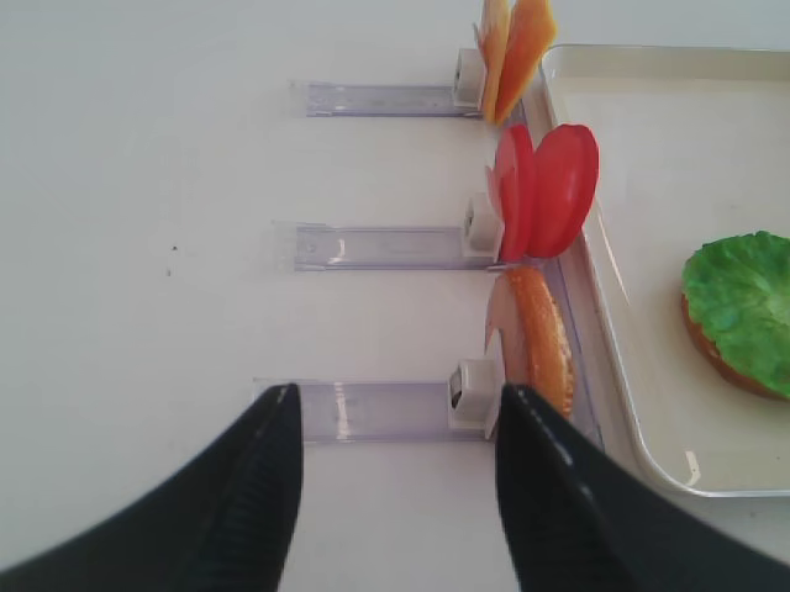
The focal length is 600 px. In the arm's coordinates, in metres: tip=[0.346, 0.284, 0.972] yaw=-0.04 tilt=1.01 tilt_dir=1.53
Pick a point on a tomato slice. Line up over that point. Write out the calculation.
Tomato slice: pixel (514, 167)
Going straight down, the gripper lands at: (397, 585)
Error right in the picture ≈ 0.067 m
Error up in the picture ≈ 0.199 m
Picture right, in the arm's axes = (cos(yaw), sin(yaw)) = (cos(-0.04), sin(-0.04)) = (0.999, -0.040)
Picture up, in the arm's axes = (-sin(yaw), cos(yaw)) = (0.040, 0.999)
Move = error right × picture right + error up × picture up = 0.067 × (0.999, -0.040) + 0.199 × (0.040, 0.999) = (0.075, 0.196) m
Target = tip + move = (0.346, 0.284) + (0.075, 0.196) = (0.421, 0.480) m
Length of the move = √(0.075² + 0.196²) = 0.210 m
Lined up before moving (within 0.02 m)? 0.210 ≥ 0.02, so no
